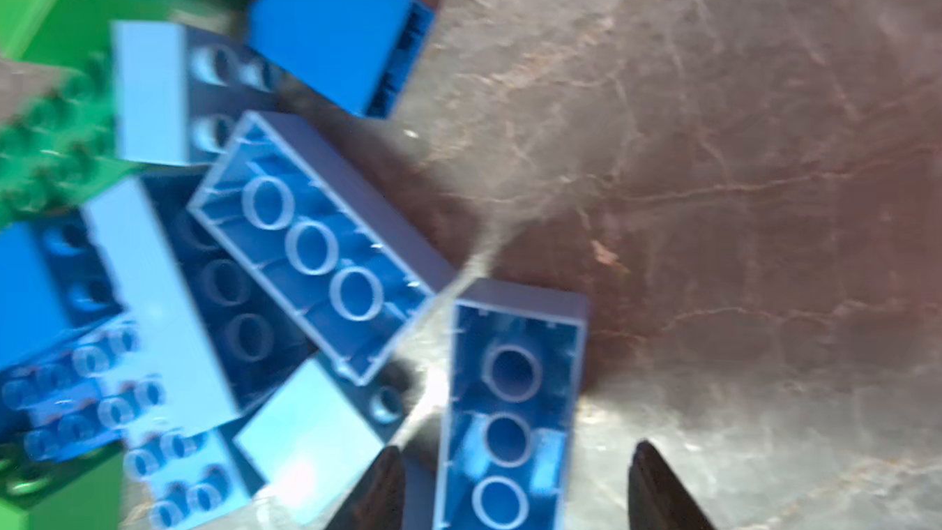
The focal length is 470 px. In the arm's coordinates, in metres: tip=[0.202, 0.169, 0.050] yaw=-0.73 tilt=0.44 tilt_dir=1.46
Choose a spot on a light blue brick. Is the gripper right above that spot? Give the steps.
Light blue brick: pixel (510, 431)
Going straight down, the gripper lands at: (526, 426)
Gap right in the picture ≈ -0.004 m
Gap up in the picture ≈ -0.003 m
Picture right, in the arm's axes = (cos(yaw), sin(yaw)) = (cos(-0.73), sin(-0.73)) = (0.745, -0.667)
Picture up, in the arm's axes = (-sin(yaw), cos(yaw)) = (0.667, 0.745)
Move = gap right * picture right + gap up * picture up = -0.004 * (0.745, -0.667) + (-0.003) * (0.667, 0.745) = (-0.005, 0.000) m
Goal = tip + move = (0.202, 0.169) + (-0.005, 0.000) = (0.197, 0.169) m
Length of the move = sqrt((-0.005)^2 + 0.000^2) = 0.005 m
Lined up (within 0.02 m)? 0.005 < 0.02, so yes
